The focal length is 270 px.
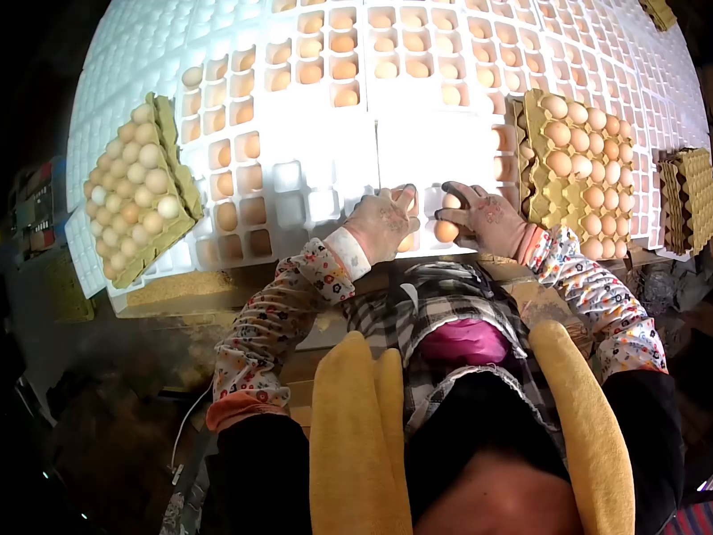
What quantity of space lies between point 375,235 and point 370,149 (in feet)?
0.595

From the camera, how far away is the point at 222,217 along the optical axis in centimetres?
43.9

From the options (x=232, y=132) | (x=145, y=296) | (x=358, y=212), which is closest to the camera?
(x=358, y=212)

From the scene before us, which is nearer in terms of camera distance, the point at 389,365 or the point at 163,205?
the point at 389,365

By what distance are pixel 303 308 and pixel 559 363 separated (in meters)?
0.262

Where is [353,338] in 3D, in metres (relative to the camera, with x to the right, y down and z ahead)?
(-0.003, 0.060, 0.227)

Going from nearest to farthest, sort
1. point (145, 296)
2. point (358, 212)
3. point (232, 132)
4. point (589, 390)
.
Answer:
point (589, 390)
point (358, 212)
point (232, 132)
point (145, 296)

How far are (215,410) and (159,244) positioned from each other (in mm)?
344

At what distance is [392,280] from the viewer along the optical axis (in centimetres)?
46.4

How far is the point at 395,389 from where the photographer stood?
198 mm

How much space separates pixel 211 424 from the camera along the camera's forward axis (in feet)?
0.684

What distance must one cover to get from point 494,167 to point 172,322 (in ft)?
5.497

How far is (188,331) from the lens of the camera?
53.31 inches

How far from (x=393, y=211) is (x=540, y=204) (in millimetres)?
236

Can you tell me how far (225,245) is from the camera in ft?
1.478

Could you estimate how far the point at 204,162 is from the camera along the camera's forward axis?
41.1 centimetres

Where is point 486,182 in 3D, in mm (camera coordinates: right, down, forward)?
(216, -147, 411)

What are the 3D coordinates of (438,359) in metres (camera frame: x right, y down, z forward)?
(0.079, 0.090, 0.249)

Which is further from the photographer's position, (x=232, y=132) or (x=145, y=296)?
(x=145, y=296)

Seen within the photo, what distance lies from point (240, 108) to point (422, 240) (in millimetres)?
404

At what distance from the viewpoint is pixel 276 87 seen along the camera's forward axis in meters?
0.374

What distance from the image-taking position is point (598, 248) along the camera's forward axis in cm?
35.1

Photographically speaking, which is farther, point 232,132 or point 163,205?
point 232,132
